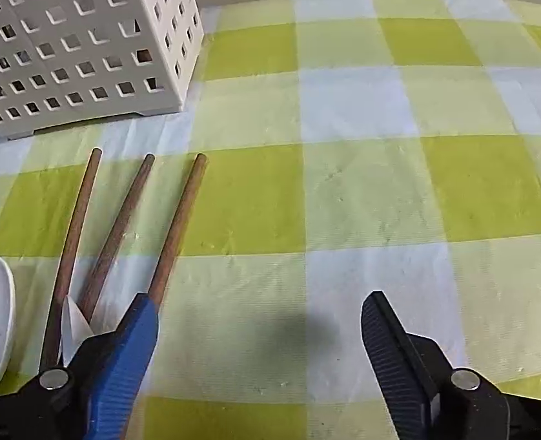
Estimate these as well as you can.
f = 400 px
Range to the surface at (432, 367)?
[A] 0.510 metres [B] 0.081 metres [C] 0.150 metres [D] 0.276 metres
B
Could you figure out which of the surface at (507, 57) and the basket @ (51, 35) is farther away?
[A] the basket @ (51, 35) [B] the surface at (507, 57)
B
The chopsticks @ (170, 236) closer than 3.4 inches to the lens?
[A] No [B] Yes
A
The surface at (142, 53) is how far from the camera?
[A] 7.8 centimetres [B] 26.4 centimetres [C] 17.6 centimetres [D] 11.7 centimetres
C
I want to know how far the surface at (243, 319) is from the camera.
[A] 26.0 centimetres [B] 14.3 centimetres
B
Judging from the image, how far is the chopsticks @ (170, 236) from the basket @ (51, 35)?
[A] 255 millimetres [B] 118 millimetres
B
